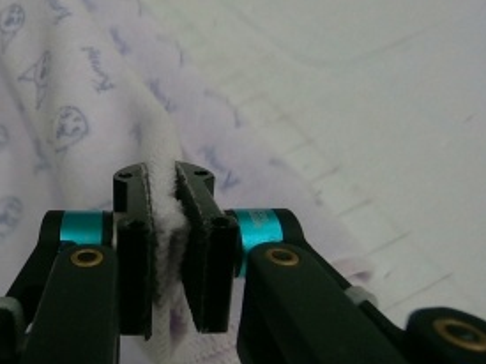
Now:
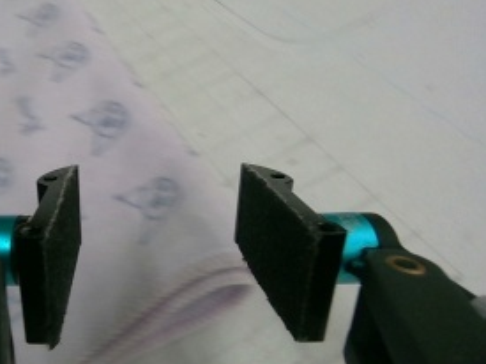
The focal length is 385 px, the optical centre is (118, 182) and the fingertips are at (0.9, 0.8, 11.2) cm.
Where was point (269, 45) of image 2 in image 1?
[296, 67]
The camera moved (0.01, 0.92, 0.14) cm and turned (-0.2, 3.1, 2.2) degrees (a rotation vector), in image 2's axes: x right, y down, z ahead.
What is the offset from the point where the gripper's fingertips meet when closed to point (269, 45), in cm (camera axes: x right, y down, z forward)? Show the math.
Match in image 1: (296, 67)
Lens distortion: small
Without the rotation = (296, 67) rotated by (0.2, -3.1, -2.2) degrees = (267, 62)
Disparity in y = 62 - 45 = 17 px
Pixels from centre = 62 - 182 = -120 px
Depth = (focal length · move down - pixels from centre · move ahead) / disparity = (385 · 0.92 - (-120) · 0.14) / 17 = (354.2 - (-16.8)) / 17 = 371 / 17 = 21.8 cm
Right of the camera ≈ 8.6 cm
Down from the camera ≈ -7.9 cm
Offset = (right, down, depth) - fingertips = (8.6, -7.9, 21.8) - (0.9, 0.8, 11.2) = (7.7, -8.7, 10.6) cm
Between the fingers? no
